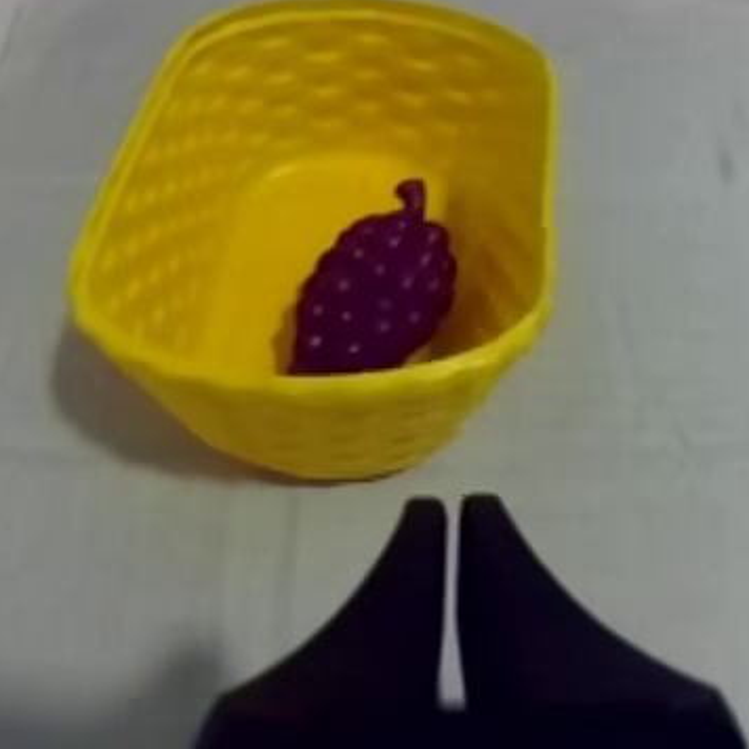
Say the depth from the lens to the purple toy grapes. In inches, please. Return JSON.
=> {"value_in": 14.9}
